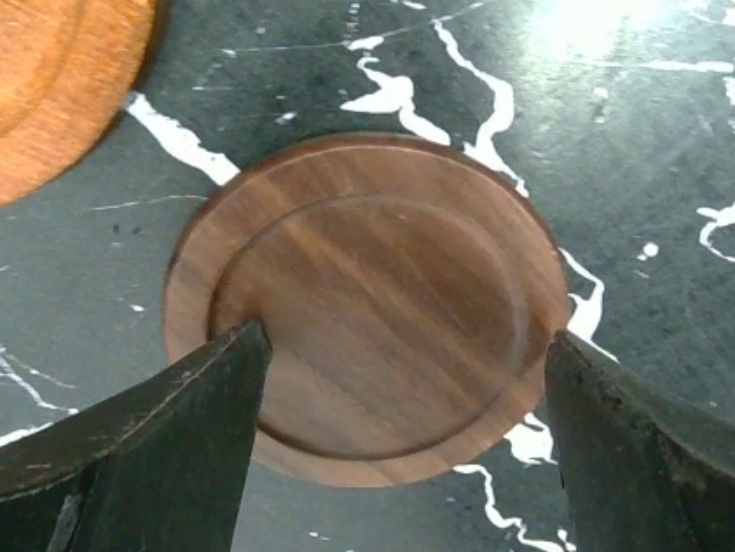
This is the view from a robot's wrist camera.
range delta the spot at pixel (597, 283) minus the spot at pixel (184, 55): 26 mm
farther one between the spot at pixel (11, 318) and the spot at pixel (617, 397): the spot at pixel (11, 318)
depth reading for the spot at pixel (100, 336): 158 mm
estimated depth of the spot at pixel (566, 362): 125 mm
